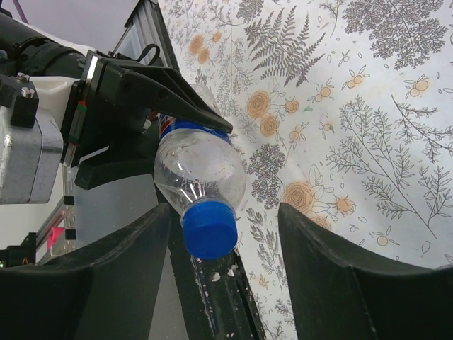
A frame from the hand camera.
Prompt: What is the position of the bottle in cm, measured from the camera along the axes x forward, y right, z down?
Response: (17.4, -1.7, -0.3)

